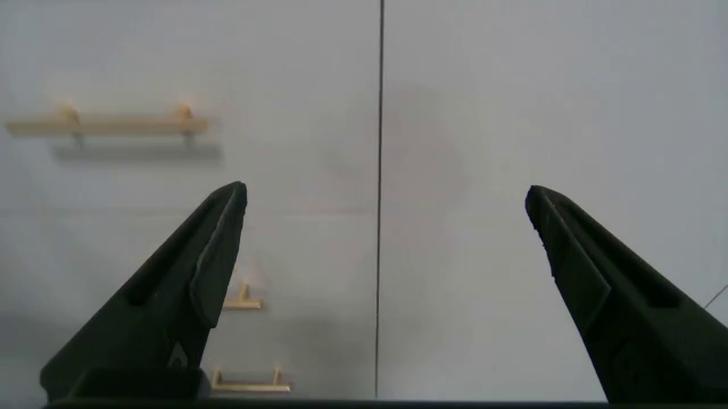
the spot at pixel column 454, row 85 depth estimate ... 280 mm.
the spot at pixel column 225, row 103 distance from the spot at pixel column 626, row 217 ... 396 mm.
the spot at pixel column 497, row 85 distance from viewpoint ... 281 mm.
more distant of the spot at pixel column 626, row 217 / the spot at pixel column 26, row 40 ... The spot at pixel column 626, row 217.
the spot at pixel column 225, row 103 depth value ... 285 mm.
